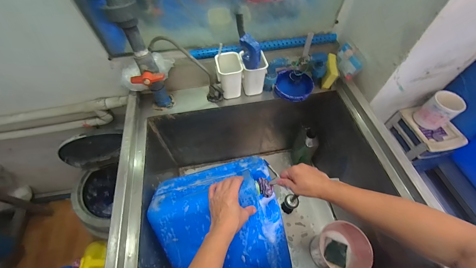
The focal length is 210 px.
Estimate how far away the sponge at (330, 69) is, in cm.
65.9
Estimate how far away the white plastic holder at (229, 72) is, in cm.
63.5
